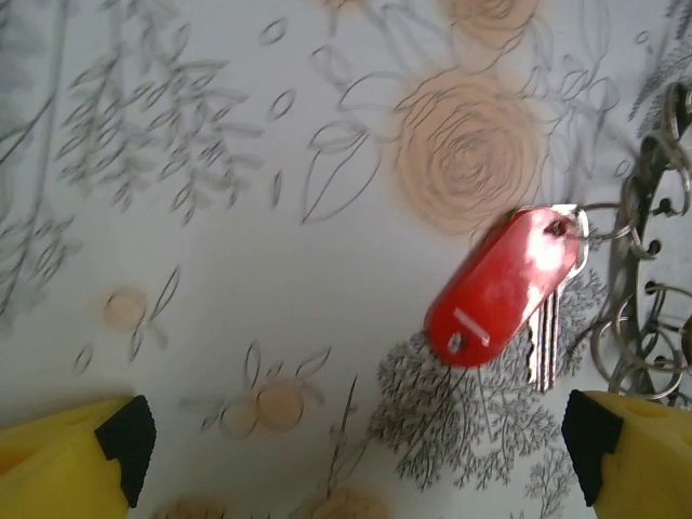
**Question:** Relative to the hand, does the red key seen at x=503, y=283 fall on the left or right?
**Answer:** right

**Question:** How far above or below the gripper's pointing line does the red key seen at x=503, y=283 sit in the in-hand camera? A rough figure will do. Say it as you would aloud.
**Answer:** two centimetres up

